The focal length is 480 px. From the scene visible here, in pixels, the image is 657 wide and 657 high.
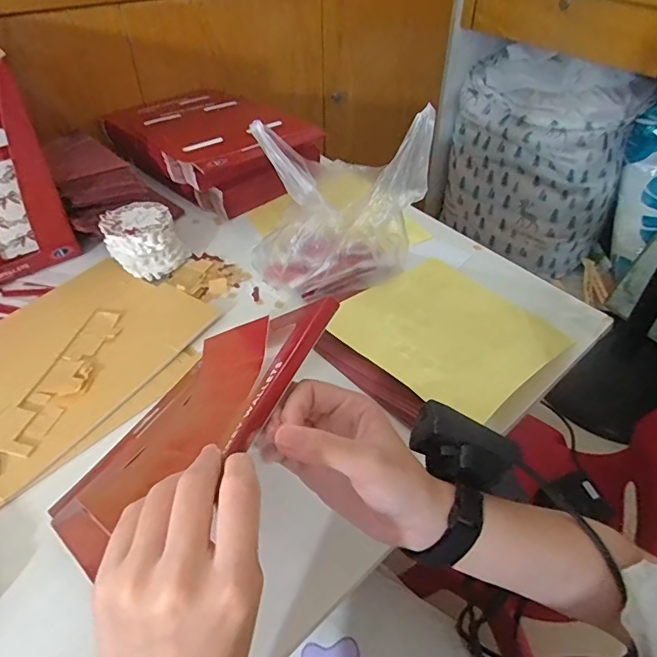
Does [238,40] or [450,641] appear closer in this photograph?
[450,641]

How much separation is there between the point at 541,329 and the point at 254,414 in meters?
0.409

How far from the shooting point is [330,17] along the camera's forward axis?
3.205 ft

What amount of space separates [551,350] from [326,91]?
2.671ft

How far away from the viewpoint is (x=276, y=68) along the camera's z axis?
96.3cm

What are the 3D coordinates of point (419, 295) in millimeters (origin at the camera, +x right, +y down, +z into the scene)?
(111, -40, 576)

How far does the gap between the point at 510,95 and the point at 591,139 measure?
0.266 metres

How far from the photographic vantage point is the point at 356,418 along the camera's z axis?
11.47 inches

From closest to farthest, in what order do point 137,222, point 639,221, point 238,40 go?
point 137,222
point 238,40
point 639,221

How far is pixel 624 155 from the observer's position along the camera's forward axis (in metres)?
1.193

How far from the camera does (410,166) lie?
0.491 metres

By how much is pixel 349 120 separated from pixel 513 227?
601mm

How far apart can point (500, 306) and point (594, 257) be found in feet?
3.457

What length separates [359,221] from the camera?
51.6 cm

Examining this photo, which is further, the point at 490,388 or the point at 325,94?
the point at 325,94

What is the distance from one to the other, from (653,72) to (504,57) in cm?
40.9

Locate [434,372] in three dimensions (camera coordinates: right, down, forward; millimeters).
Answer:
(109, 44, 485)

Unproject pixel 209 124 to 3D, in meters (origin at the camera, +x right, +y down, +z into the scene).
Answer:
(-0.180, -0.314, 0.743)

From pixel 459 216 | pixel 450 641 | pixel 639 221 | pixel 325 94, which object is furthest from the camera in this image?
pixel 459 216

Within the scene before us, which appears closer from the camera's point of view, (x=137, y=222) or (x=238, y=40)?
(x=137, y=222)

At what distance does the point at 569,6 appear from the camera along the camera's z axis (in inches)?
41.76

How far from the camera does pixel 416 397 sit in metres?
0.456

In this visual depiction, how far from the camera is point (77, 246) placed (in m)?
0.632
